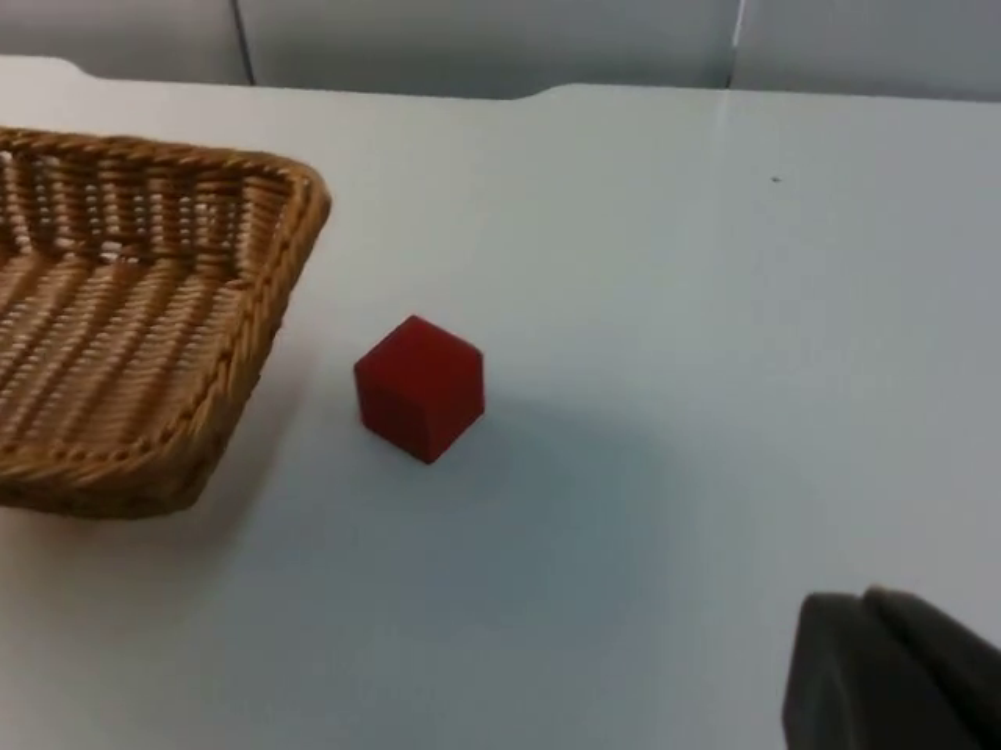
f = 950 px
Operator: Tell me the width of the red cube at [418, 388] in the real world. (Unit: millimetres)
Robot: I'd estimate 72 millimetres.
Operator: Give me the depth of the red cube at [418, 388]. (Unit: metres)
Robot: I'd estimate 0.487 metres.
